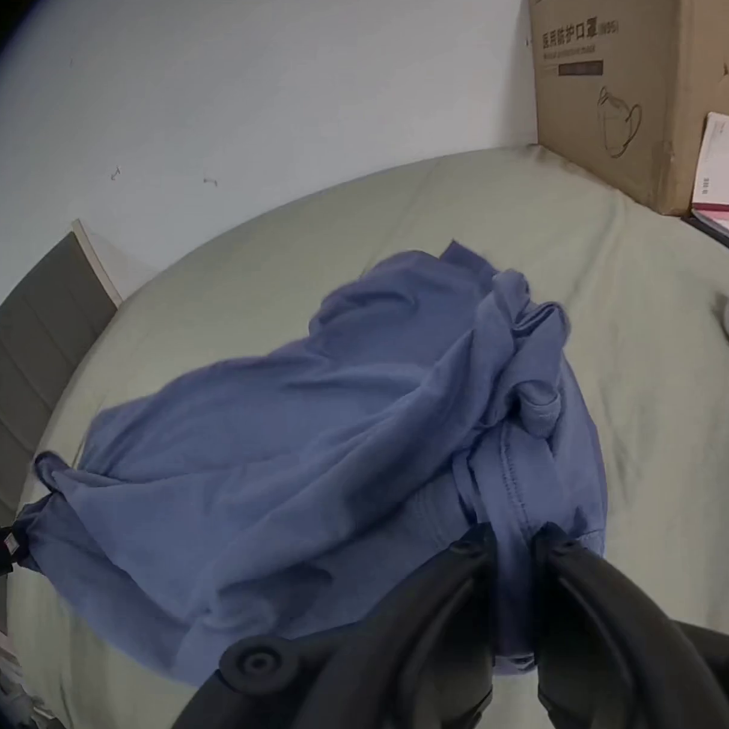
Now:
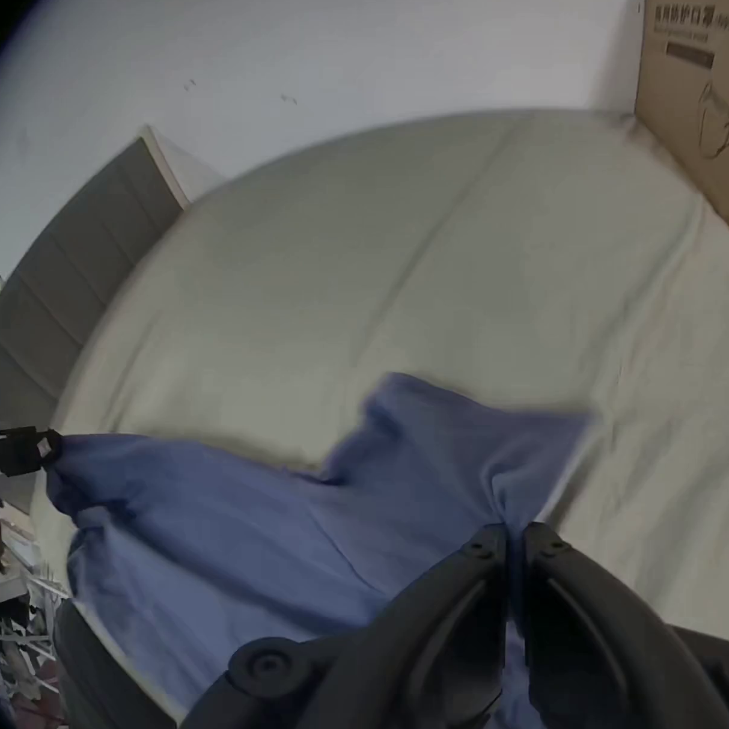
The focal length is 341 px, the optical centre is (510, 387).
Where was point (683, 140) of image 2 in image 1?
[590, 149]
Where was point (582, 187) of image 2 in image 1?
[504, 204]
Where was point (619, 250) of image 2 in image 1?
[555, 244]
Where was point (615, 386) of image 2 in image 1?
[589, 356]
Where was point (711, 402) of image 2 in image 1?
[691, 349]
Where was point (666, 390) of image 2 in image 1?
[642, 349]
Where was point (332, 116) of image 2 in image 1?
[252, 192]
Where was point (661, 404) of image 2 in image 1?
[643, 362]
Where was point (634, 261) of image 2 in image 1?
[572, 250]
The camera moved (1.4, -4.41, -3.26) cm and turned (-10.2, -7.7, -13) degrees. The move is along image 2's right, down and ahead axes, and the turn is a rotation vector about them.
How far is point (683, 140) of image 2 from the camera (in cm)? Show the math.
In image 1: (590, 149)
Lens distortion: too large to triangulate
Estimated depth ≈ 45.7 cm
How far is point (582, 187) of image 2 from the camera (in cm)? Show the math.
In image 1: (504, 204)
Lens distortion: too large to triangulate
Estimated depth ≈ 41.0 cm
